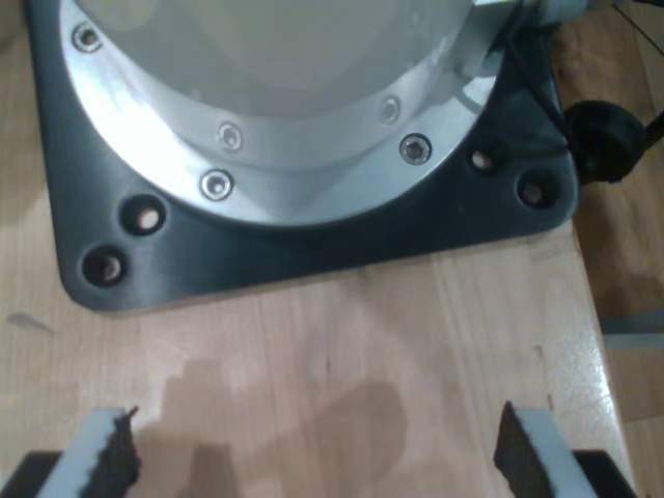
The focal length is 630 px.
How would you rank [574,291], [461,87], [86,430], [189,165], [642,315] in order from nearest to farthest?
[86,430] → [461,87] → [189,165] → [574,291] → [642,315]

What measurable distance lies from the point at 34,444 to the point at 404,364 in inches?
4.04

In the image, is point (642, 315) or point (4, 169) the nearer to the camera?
point (4, 169)

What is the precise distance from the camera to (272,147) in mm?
119

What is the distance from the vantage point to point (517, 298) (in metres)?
0.181

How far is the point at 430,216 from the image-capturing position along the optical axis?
0.179 metres

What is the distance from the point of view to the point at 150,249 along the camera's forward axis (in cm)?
17.5

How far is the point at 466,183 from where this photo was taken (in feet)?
0.593

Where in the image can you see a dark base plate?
(311, 250)

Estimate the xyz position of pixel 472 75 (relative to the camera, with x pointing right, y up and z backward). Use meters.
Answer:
(0.033, 0.042, -0.150)

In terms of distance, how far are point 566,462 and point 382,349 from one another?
7.7 cm

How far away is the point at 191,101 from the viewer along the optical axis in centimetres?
10.1

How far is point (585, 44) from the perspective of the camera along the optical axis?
98.3cm

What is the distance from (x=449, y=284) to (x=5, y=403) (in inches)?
4.98

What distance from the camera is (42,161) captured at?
7.19 inches

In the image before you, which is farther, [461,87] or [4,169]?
[4,169]

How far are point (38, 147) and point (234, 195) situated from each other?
0.065 metres

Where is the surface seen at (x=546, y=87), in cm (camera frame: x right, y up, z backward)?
(6.2, 4.8, -18.4)
